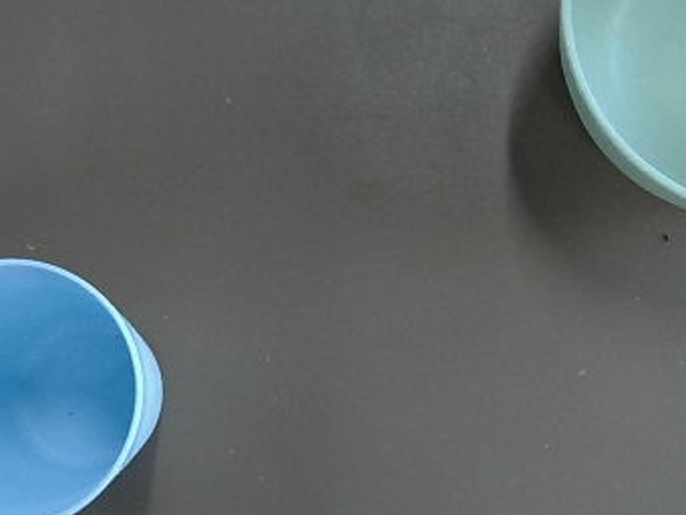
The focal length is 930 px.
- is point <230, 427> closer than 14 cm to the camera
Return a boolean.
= false
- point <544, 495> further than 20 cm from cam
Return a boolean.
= true
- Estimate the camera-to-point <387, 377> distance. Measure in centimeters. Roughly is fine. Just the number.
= 34
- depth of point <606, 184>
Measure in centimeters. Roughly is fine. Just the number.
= 35
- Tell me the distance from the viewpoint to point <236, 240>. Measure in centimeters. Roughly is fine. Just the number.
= 35
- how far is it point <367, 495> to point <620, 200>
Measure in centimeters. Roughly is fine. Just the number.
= 14
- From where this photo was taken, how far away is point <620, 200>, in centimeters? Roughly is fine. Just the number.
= 35
